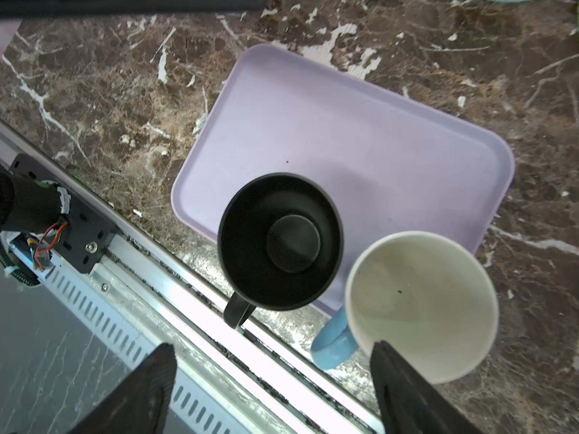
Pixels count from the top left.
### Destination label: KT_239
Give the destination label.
KT_239

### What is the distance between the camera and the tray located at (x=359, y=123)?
27.4 cm

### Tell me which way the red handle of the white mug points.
The handle is blue, pointing lower left.

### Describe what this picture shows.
Seen from above, a black mug and a white mug sit at a pale purple tray on a brown marbled surface, beside a metal rail with gripper fingers at the edge.

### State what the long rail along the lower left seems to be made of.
It seems to be made of metal.

